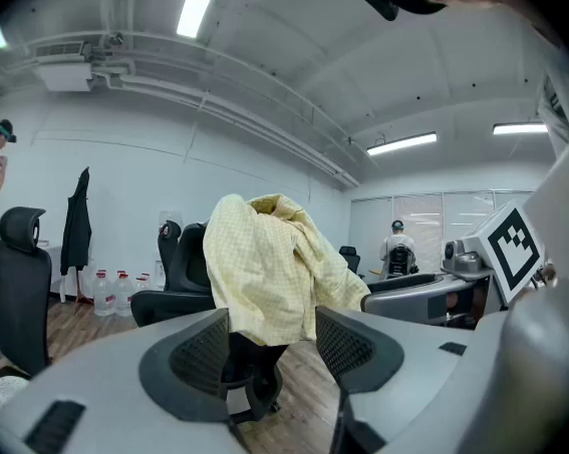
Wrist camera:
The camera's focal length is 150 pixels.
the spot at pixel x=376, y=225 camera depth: 124.7 in.
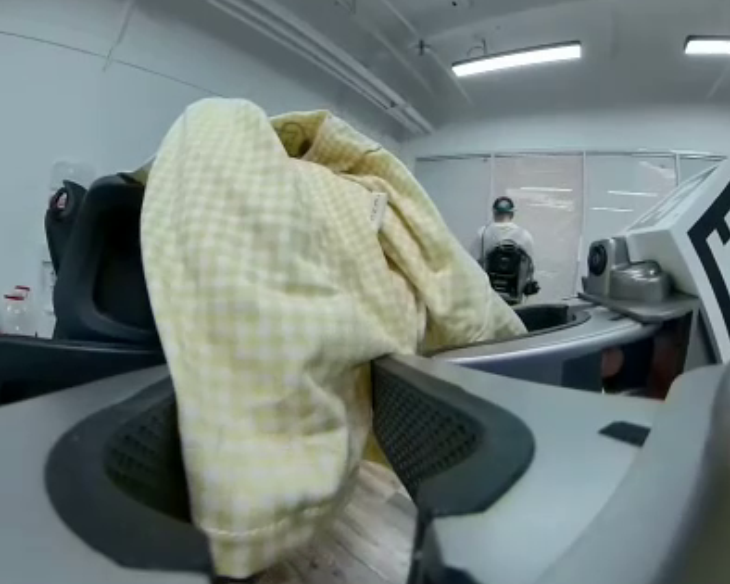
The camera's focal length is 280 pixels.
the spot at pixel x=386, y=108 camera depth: 109.8 in.
